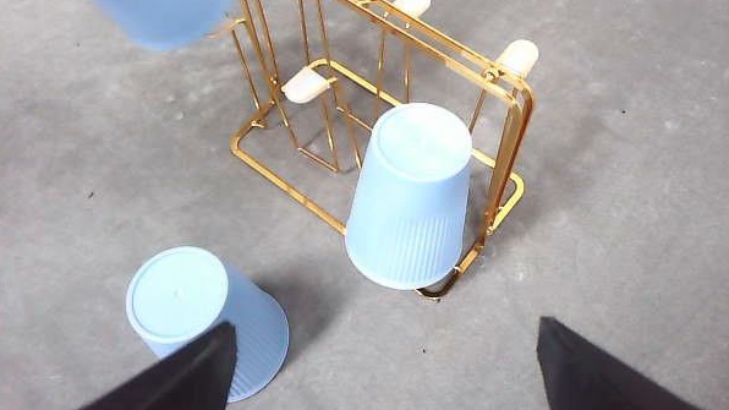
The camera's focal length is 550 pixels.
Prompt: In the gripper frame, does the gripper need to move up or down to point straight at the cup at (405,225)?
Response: down

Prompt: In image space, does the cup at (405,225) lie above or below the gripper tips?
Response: above

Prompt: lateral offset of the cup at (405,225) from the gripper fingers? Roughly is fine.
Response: right 1 centimetre

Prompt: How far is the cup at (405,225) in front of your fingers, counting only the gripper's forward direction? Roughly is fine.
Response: approx. 18 centimetres

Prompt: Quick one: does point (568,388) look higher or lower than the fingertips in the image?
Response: lower

